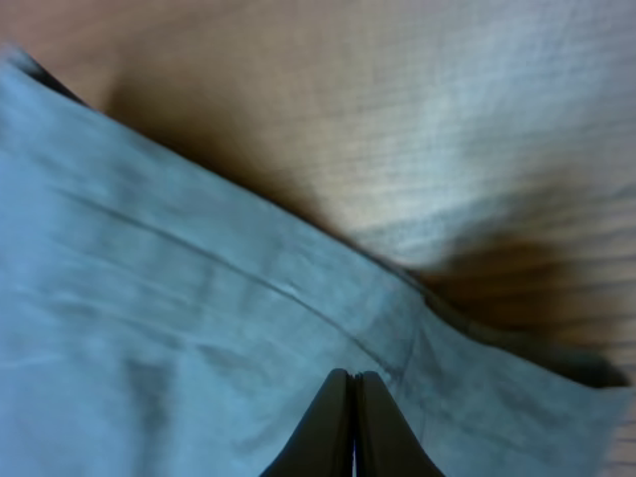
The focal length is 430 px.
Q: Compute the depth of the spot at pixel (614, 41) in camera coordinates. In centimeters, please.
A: Around 12.7 centimeters.
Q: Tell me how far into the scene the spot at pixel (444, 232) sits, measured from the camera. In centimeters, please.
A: Roughly 15.9 centimeters.
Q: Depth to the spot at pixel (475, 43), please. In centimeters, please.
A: Approximately 14.4 centimeters.
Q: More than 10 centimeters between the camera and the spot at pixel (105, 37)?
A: Yes
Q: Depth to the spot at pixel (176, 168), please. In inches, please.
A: Close to 6.7 inches.
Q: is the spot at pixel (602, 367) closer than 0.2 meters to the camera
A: Yes
